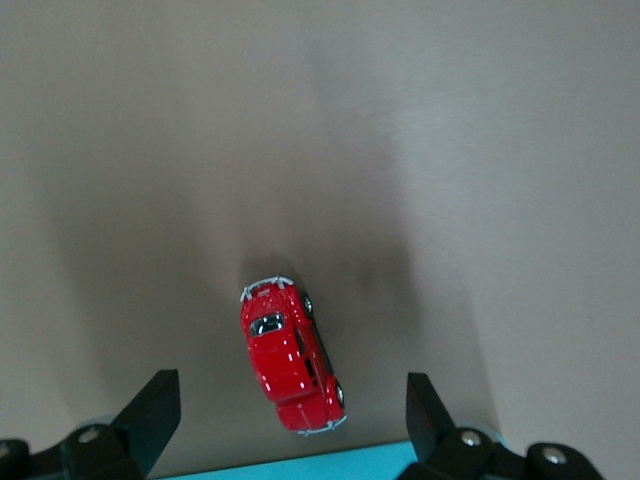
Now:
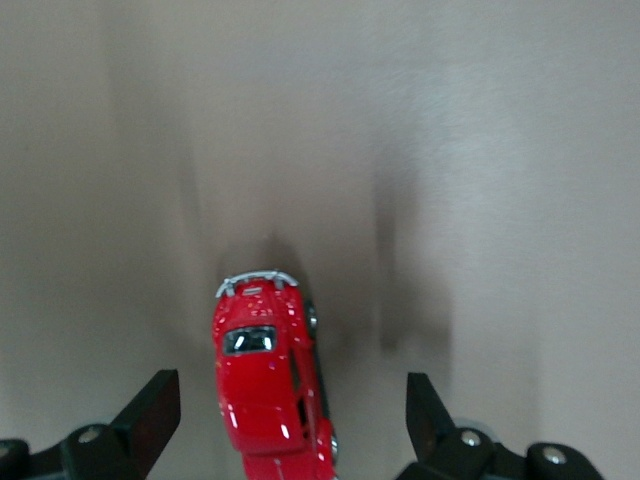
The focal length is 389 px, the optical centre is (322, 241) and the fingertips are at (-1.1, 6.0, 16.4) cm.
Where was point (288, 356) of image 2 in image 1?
[294, 333]
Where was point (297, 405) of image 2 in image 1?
[305, 363]
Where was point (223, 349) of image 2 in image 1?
[250, 334]
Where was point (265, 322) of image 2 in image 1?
[275, 312]
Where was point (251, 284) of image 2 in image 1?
[262, 288]
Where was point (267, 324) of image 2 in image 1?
[277, 312]
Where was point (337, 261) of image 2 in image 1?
[319, 260]
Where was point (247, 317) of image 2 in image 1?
[263, 311]
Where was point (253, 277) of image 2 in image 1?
[263, 283]
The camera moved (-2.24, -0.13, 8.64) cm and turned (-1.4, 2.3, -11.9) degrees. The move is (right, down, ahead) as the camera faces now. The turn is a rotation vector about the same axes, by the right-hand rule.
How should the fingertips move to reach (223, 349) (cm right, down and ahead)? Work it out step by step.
Match in image 1: (250, 334)
Lens distortion: small
Corrected for the turn = (250, 334) rotated by (1.4, -2.3, 11.9) degrees = (217, 306)
Parallax in y = 306 - 349 = -43 px
Pixels from centre = 306 - 241 = 65 px
Depth = (focal length · move down - pixels from centre · move ahead) / parallax = (389 · (-0.13) - 65 · 8.64) / (-43) = (-50.57 - 561.6) / (-43) = -612.17 / (-43) = 14.2 cm
Right of the camera = (x - centre x) · depth / focal length = (223 - 322) · 14.2 / 389 = -3.6 cm
Down from the camera = (y - centre y) · depth / focal length = (349 - 241) · 14.2 / 389 = 3.9 cm
From the fingertips = (right, down, depth) - fingertips = (-3.6, 3.9, 14.2) - (-1.1, 6.0, 16.4) = (-2.5, -2.1, -2.2) cm
Between the fingers? no
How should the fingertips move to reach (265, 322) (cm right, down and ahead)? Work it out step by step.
Match in image 1: (275, 312)
Lens distortion: small
Corrected for the turn = (275, 312) rotated by (1.4, -2.3, 11.9) degrees = (247, 290)
Parallax in y = 290 - 322 = -32 px
Pixels from centre = 290 - 241 = 49 px
Depth = (focal length · move down - pixels from centre · move ahead) / parallax = (389 · (-0.13) - 49 · 8.64) / (-32) = (-50.57 - 423.36) / (-32) = -473.93 / (-32) = 14.8 cm
Right of the camera = (x - centre x) · depth / focal length = (265 - 322) · 14.8 / 389 = -2.2 cm
Down from the camera = (y - centre y) · depth / focal length = (322 - 241) · 14.8 / 389 = 3.1 cm
From the fingertips = (right, down, depth) - fingertips = (-2.2, 3.1, 14.8) - (-1.1, 6.0, 16.4) = (-1.1, -2.9, -1.6) cm
Between the fingers? no
